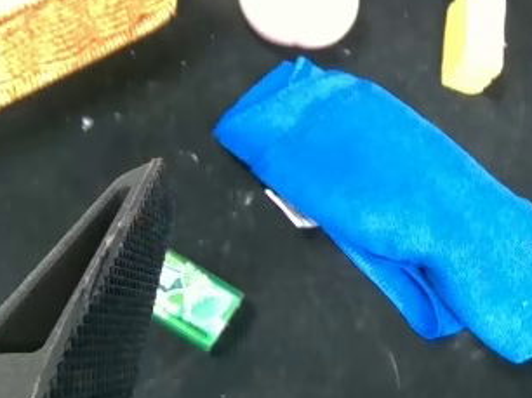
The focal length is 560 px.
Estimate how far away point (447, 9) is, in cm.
39.1
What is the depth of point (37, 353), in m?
0.072
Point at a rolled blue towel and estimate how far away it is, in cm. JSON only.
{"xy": [416, 209], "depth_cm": 26.6}
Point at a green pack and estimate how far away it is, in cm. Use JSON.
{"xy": [197, 301], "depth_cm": 25.4}
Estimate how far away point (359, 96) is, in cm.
29.7
